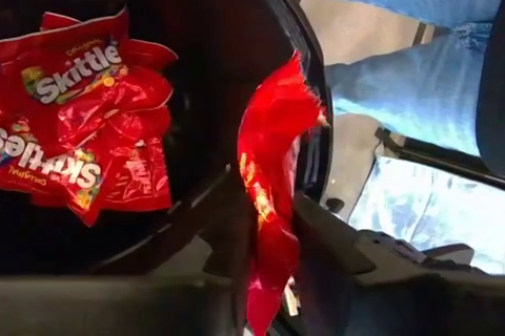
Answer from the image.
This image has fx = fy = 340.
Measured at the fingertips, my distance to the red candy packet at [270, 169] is 0.024 metres.
